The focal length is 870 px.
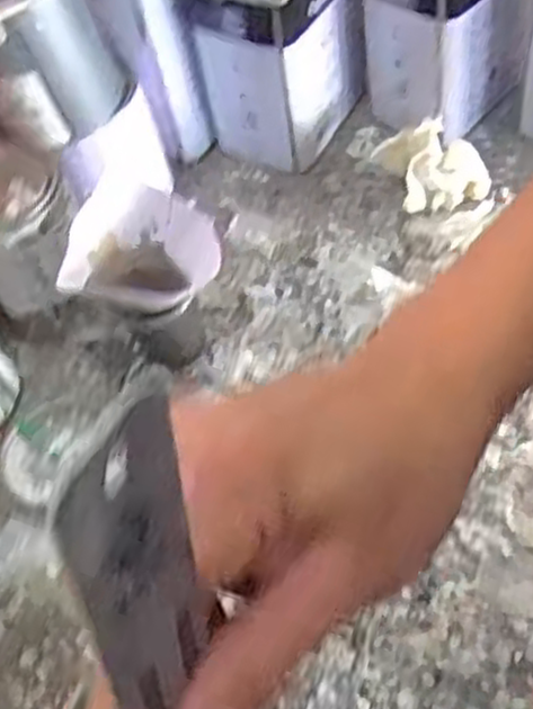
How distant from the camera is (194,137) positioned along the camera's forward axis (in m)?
0.876

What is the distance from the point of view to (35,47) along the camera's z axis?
662 mm

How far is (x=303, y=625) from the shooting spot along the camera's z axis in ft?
0.687

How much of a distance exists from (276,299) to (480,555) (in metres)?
0.287

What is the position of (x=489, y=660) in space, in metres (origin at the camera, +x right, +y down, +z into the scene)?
(0.146, 0.201, 0.559)

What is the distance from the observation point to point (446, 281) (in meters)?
0.272

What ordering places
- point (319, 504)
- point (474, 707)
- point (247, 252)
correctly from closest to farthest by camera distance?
point (319, 504) < point (474, 707) < point (247, 252)

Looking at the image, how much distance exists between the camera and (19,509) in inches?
26.84

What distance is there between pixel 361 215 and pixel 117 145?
220 mm

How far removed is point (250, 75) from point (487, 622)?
1.696ft

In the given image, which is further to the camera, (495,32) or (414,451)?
(495,32)

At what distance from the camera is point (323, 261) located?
789mm

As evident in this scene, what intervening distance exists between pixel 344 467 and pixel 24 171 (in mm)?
583

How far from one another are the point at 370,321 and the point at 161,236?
0.180 metres

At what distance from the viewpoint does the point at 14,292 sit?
729mm

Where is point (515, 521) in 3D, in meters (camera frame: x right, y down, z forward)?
(0.178, 0.119, 0.607)

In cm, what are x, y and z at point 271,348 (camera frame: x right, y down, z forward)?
(0.5, -0.5, 73.2)

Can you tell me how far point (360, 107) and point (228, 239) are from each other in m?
0.201

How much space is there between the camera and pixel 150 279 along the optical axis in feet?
2.383

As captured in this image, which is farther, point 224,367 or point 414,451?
point 224,367

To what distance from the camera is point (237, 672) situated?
0.674 feet

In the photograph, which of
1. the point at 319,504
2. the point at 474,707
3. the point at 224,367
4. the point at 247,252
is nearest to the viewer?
the point at 319,504

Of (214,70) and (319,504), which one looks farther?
(214,70)
